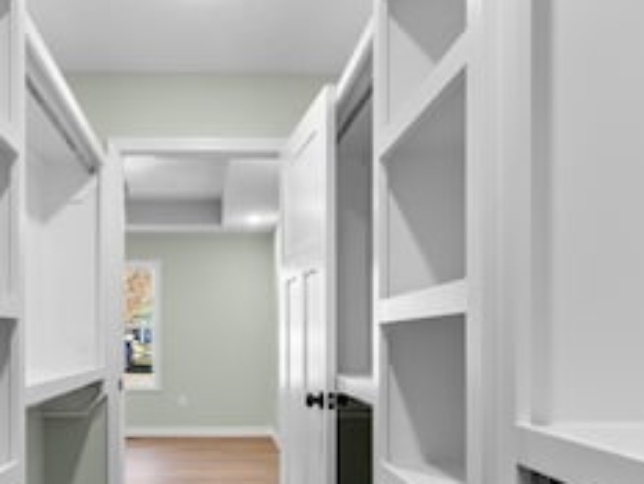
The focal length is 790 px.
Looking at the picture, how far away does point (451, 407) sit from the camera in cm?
183

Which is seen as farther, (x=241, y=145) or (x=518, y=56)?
(x=241, y=145)

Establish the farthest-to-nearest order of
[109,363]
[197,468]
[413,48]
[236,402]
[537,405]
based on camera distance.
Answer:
1. [236,402]
2. [197,468]
3. [109,363]
4. [413,48]
5. [537,405]

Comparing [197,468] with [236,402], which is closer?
[197,468]

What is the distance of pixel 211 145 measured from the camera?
3.49 metres

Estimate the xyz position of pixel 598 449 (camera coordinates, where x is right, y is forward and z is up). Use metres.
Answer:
(0.28, 0.84, -0.22)

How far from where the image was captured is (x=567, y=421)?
42.6 inches

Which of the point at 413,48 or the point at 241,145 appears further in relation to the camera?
the point at 241,145

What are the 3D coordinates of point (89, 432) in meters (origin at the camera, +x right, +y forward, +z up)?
(-1.01, 3.24, -0.83)

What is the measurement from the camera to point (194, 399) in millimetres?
8747

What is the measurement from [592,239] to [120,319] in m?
2.49

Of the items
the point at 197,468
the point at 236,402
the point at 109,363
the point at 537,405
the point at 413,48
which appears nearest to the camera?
the point at 537,405

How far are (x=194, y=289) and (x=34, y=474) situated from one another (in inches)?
229

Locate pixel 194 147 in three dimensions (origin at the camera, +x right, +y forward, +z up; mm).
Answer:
(-570, 3481, 395)

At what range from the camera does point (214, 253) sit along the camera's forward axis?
8.94m

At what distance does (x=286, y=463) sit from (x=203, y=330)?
5779mm

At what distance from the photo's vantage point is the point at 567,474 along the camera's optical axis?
0.91 meters

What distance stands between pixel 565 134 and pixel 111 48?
102 inches

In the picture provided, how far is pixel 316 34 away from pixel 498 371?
2.46 m

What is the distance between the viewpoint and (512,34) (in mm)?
1123

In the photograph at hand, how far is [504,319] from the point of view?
43.4 inches

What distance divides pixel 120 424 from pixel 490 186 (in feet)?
8.42

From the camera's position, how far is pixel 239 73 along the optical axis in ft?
11.9
